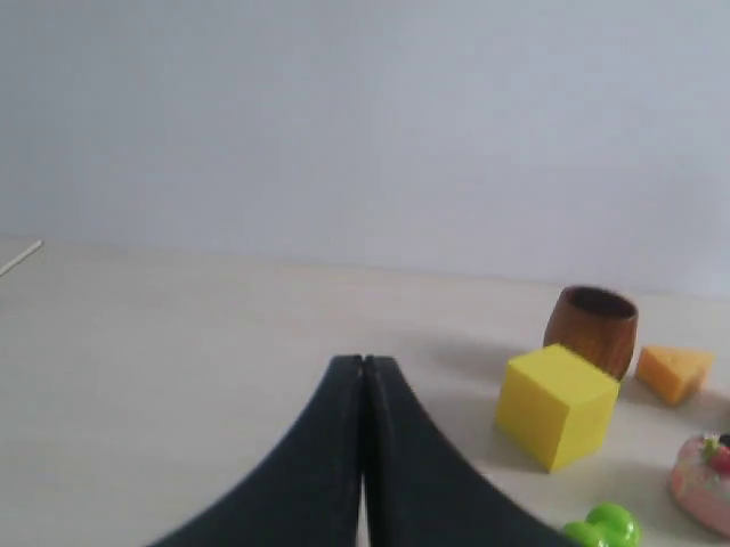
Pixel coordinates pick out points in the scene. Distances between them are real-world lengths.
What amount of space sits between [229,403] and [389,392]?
14.99 inches

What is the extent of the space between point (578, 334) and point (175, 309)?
38.7 centimetres

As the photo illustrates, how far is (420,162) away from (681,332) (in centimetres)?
34.4

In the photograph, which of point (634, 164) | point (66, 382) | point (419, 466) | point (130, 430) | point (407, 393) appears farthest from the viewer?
point (634, 164)

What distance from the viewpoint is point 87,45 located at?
59.4cm

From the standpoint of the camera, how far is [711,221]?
2.217 feet

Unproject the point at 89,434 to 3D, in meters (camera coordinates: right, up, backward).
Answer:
(-0.195, -0.134, -0.405)

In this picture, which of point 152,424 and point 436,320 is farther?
point 436,320

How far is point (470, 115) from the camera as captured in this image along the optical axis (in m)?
0.623

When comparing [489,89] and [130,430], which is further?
[489,89]

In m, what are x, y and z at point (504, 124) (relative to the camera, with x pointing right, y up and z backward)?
(0.158, 0.138, -0.628)

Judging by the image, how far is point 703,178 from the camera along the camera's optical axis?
654 mm

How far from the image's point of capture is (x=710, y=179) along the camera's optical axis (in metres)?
0.654

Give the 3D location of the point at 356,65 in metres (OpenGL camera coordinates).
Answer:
(-0.007, 0.195, -0.600)

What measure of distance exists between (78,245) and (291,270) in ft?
0.861

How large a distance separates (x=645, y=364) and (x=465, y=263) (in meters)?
0.235

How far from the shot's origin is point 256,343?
52.9 cm

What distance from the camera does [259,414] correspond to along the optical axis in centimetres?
44.0

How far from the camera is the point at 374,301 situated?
0.625m

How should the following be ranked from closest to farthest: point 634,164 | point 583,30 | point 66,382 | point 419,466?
point 419,466 < point 66,382 < point 583,30 < point 634,164

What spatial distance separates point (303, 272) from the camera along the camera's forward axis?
0.674 metres

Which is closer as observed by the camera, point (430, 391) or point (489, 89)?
point (430, 391)

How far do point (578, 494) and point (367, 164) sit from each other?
15.56 inches
